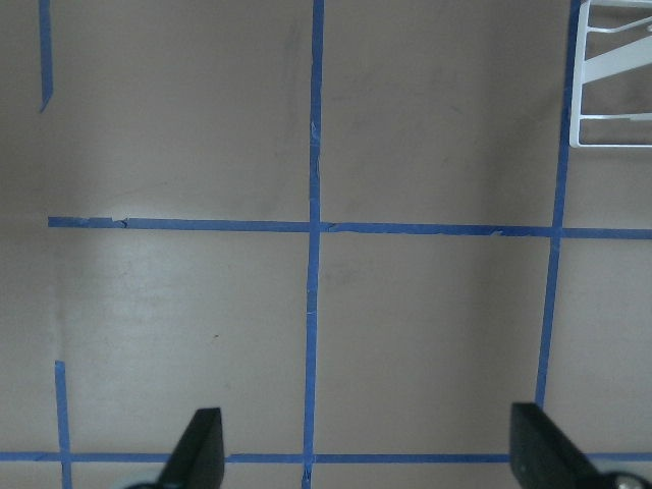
Operator: How far is the surface at x=333, y=238 from me, looking through this camera? Report lengths in cm. Digits only.
Robot: 45.6
Operator: Compute the depth of the surface at x=62, y=316 in camera coordinates. Report lengths in cm. Digits only.
Robot: 45.6
Operator: What's the z-distance of the surface at x=524, y=116 from the camera? Report lengths in cm. Digits only.
Robot: 44.6
Operator: Along the viewing direction, how far away is the surface at x=282, y=177? Report lengths in cm. Digits only.
Robot: 44.6
Operator: What distance is the surface at x=341, y=273 from the camera at? Report lengths in cm. Digits only.
Robot: 46.1
Operator: Give the 3D distance separating the surface at x=524, y=116 and the surface at x=341, y=273. Report lengths in cm. Digits only.
Robot: 22.7
Operator: If you stretched a string from the surface at x=50, y=143 straight to the surface at x=549, y=150, how long would it be? Report lengths in cm. Digits only.
Robot: 46.6
